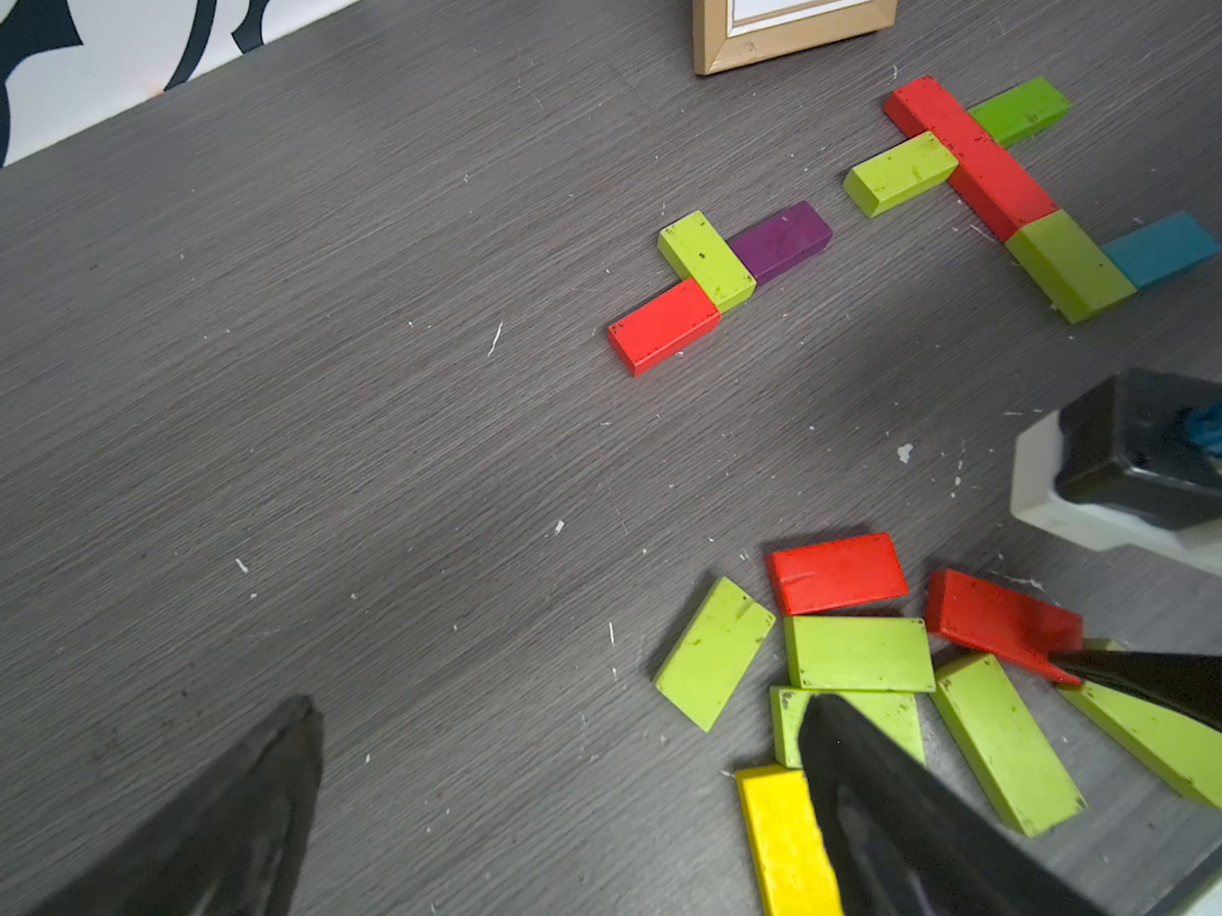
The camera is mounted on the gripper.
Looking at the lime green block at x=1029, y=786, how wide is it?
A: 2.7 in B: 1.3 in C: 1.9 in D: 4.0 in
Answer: B
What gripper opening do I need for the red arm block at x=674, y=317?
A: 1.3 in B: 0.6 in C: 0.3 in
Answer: A
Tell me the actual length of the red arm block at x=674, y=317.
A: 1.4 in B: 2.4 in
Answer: B
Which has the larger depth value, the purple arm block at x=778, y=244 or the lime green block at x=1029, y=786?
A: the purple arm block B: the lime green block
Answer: A
